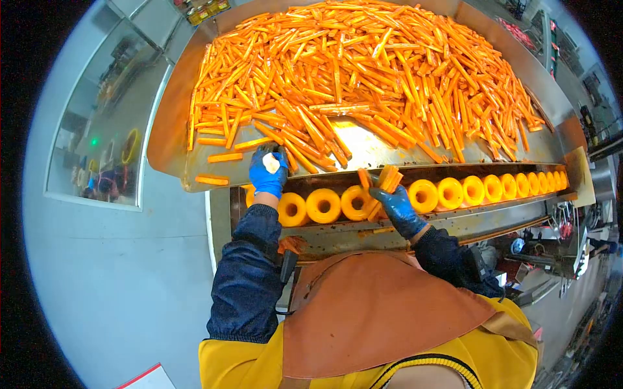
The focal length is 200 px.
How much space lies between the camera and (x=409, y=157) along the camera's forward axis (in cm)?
46.5

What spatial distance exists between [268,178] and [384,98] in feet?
1.167

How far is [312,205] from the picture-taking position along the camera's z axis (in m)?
0.499

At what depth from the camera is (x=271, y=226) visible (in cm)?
36.0

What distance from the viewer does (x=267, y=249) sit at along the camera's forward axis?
32.2cm

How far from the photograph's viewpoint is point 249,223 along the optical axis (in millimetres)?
342

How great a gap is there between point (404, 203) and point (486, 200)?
333 mm

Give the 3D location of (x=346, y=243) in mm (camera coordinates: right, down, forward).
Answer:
(62, 153, 672)

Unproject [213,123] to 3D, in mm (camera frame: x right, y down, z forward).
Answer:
(-365, -241, 527)

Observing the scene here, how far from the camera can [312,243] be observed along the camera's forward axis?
677 mm

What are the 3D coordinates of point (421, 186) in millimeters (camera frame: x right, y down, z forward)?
(243, -32, 482)

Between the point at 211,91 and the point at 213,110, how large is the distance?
8.5cm

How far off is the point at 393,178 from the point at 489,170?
2.186ft

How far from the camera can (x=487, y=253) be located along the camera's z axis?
1.113 metres

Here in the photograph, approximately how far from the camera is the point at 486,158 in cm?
43.7

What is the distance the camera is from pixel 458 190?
18.63 inches
